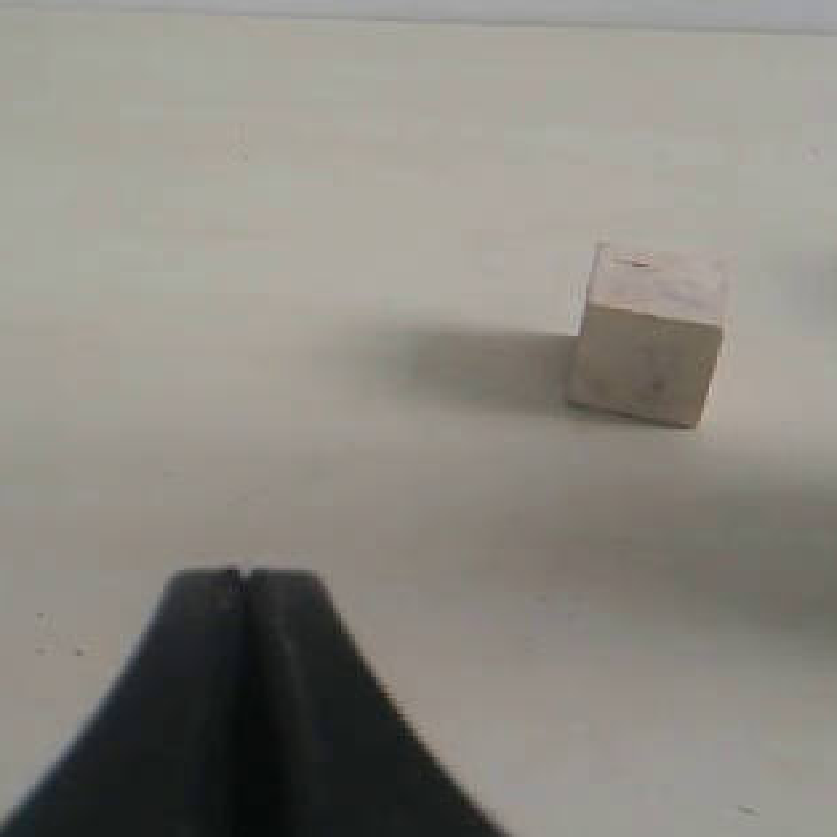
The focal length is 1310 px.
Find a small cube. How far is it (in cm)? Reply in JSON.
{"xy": [649, 350], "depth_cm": 39.8}
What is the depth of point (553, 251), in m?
0.492
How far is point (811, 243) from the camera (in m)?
0.499
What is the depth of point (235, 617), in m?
0.104
